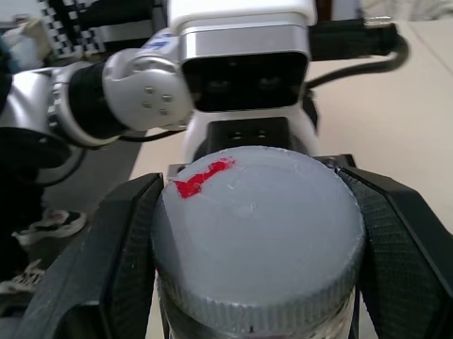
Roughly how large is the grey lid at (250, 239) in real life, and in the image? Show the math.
Actual size: about 4.4 cm
Edge pixels: (153, 239), (363, 239)
Size in pixels = 363 - 153 = 210 px
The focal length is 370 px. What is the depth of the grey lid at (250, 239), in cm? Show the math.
Distance = focal length * actual size / size in pixels = 370 * 4.4 / 210 = 7.8 cm
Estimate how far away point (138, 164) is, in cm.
40.4
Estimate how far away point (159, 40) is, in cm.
25.3
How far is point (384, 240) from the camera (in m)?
0.075
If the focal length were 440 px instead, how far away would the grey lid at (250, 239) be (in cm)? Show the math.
Distance = focal length * actual size / size in pixels = 440 * 4.4 / 210 = 9.2 cm
